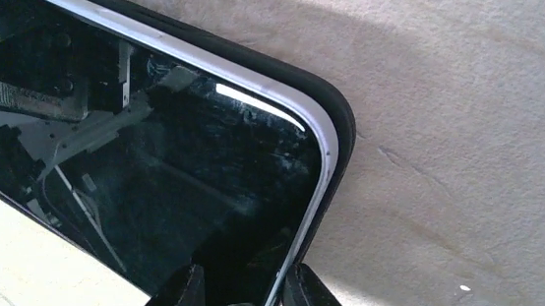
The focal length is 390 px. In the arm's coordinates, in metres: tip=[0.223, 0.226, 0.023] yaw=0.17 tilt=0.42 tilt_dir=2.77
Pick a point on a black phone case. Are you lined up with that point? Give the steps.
Black phone case: at (305, 82)
Where the gripper would land: (243, 285)
Offset right in the picture ≈ 0.011 m
Offset up in the picture ≈ 0.049 m
Picture right, in the arm's axes = (cos(yaw), sin(yaw)) = (cos(0.17), sin(0.17)) = (0.986, 0.169)
Picture up, in the arm's axes = (-sin(yaw), cos(yaw)) = (-0.169, 0.986)
Move = offset right · picture right + offset up · picture up = 0.011 · (0.986, 0.169) + 0.049 · (-0.169, 0.986) = (0.003, 0.050) m
Goal = tip + move = (0.223, 0.226) + (0.003, 0.050) = (0.226, 0.276) m
Length of the move = √(0.003² + 0.050²) = 0.050 m
Lined up (within 0.02 m)? 0.050 ≥ 0.02, so no
